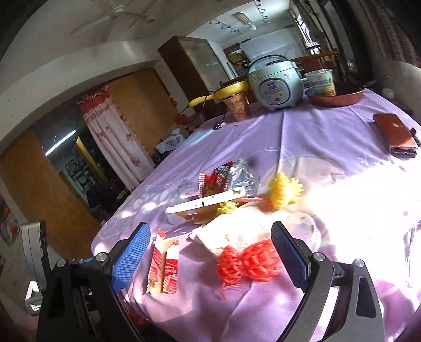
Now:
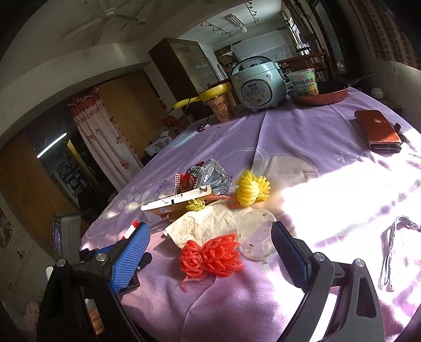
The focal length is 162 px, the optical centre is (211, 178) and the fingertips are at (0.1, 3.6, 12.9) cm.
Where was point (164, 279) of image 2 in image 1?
[196, 286]
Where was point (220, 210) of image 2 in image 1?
[252, 212]
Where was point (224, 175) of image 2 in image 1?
[252, 175]
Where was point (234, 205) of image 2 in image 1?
[266, 207]
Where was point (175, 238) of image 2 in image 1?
[208, 243]
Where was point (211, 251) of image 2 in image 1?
[253, 257]
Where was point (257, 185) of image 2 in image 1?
[290, 187]
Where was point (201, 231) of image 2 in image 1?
[235, 235]
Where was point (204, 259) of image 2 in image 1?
[245, 265]
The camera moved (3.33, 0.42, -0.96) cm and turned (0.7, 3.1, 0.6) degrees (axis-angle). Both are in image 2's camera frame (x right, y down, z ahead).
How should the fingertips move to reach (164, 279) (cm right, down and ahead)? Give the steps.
In image 1: (196, 286)
Lens distortion: too large to triangulate
Depth ≈ 16.9 cm
Right of the camera ≈ -5.9 cm
Down from the camera ≈ 12.6 cm
Offset = (right, down, depth) - fingertips = (-5.9, 12.6, 16.9) - (0.1, 3.6, 12.9) = (-6.0, 9.0, 4.0) cm
Between the fingers? no
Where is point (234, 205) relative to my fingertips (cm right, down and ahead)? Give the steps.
In image 1: (266, 207)
Lens distortion: too large to triangulate
Depth ≈ 22.8 cm
Right of the camera = (x - centre x) · depth / focal length = (234 - 211) · 22.8 / 162 = 3.2 cm
Down from the camera = (y - centre y) · depth / focal length = (205 - 178) · 22.8 / 162 = 3.8 cm
Offset = (right, down, depth) - fingertips = (3.2, 3.8, 22.8) - (0.1, 3.6, 12.9) = (3.1, 0.2, 9.9) cm
Between the fingers? no
